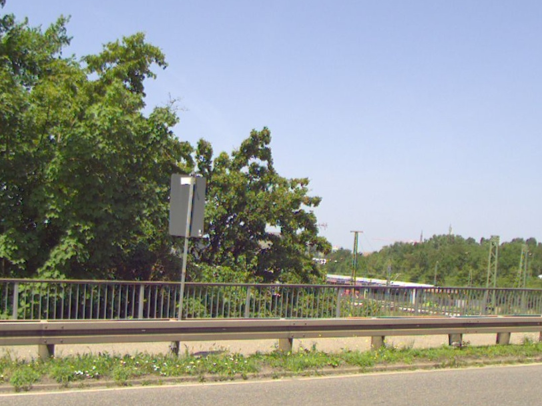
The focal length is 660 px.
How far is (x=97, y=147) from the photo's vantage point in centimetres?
1199

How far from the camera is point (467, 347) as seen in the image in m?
12.6

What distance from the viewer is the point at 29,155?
12.8 meters

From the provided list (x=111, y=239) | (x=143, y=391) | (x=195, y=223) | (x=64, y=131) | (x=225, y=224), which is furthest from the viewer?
(x=225, y=224)

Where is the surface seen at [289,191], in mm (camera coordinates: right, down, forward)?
(437, -271, 17189)

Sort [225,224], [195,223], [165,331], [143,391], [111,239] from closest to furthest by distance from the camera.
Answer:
[143,391], [165,331], [195,223], [111,239], [225,224]

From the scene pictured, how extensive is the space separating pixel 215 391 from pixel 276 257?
9405 mm

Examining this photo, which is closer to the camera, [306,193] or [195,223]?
[195,223]

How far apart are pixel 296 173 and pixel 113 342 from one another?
10154mm

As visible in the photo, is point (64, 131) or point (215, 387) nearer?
point (215, 387)

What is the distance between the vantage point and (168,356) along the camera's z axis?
939 centimetres

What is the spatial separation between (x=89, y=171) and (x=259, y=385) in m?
5.93

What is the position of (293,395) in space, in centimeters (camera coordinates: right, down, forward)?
(28, 229, 804)

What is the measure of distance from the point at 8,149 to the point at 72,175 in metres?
2.17

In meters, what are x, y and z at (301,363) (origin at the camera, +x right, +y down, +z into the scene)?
(0.47, 2.41, 10.22)

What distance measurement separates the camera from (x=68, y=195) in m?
12.9

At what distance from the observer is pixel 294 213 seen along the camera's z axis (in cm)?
1781

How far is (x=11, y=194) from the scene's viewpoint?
1359 cm

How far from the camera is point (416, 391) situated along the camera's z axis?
8603 millimetres

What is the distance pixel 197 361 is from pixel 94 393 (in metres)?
2.16

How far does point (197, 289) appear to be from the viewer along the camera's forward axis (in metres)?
14.9

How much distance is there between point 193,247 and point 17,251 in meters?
6.57
